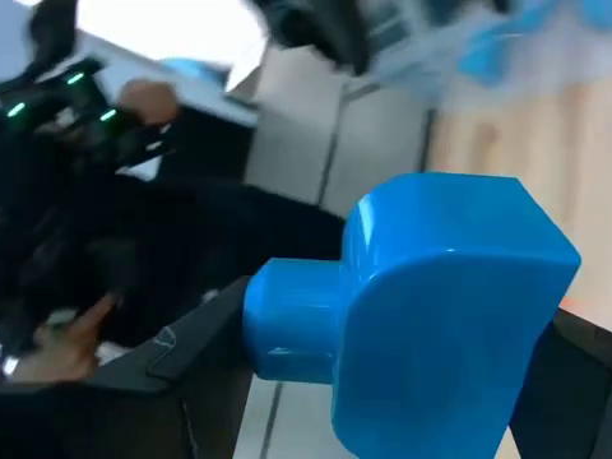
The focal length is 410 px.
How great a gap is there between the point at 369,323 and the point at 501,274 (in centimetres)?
2.3

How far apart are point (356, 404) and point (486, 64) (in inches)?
17.12

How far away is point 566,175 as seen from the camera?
32.8 centimetres

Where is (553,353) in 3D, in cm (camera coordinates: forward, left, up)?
(7.0, -4.4, -2.2)

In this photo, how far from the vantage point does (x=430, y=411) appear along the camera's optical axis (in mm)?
80

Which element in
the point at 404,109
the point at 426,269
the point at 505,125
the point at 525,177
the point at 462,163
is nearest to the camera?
the point at 426,269

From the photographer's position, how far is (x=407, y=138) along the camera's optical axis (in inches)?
19.77

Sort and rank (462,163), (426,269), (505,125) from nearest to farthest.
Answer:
(426,269) < (505,125) < (462,163)

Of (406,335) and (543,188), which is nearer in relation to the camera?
(406,335)

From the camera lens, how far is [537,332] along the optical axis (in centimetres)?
7.3

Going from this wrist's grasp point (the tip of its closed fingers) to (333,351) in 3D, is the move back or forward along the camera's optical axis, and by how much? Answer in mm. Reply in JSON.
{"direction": "back", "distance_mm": 29}

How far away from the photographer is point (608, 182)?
299 mm

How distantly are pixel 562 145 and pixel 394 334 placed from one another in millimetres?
345

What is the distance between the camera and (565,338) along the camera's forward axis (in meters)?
0.068

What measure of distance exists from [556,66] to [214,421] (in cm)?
40.9

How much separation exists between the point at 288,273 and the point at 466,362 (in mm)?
39

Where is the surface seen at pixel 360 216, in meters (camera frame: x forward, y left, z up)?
(0.086, -0.011, 0.003)

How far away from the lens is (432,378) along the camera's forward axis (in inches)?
2.98

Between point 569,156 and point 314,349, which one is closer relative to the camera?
point 314,349

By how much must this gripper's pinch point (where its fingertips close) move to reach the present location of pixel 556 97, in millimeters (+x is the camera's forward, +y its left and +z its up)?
(239, -202, 134)

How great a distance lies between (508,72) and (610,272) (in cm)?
21.7

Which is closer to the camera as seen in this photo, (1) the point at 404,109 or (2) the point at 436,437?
(2) the point at 436,437

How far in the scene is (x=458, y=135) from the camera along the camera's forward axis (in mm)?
434

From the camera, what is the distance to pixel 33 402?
37mm

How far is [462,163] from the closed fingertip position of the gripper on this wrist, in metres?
0.358

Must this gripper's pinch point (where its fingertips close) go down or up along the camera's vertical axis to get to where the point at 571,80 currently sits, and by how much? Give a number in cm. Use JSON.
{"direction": "up", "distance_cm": 14.5}

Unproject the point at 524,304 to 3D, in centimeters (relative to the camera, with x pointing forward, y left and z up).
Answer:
(6.6, -3.6, -1.2)
